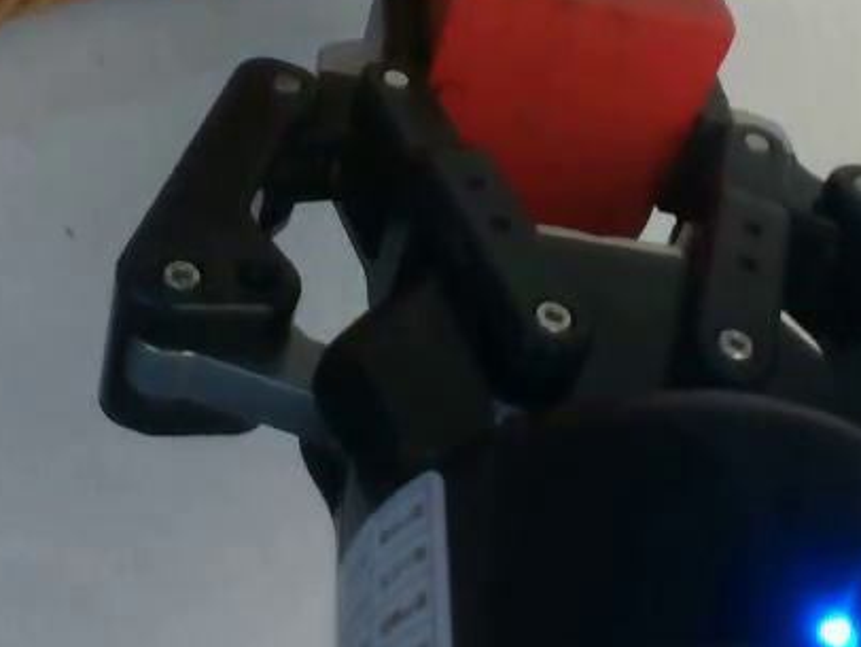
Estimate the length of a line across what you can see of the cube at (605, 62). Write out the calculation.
True size: about 4.4 cm
Opposite edges: (436, 28), (714, 85)
Size in pixels = sqrt((714 - 436)^2 + (85 - 28)^2) = 284 px
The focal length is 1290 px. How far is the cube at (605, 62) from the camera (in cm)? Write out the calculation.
Distance from the camera = focal length * true size / size in pixels = 1290 * 4.4 / 284 = 20.0 cm
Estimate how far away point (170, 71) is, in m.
0.406
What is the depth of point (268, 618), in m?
0.577
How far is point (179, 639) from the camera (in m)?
0.578
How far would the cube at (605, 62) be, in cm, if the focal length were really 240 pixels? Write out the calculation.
Distance from the camera = focal length * true size / size in pixels = 240 * 4.4 / 284 = 3.7 cm
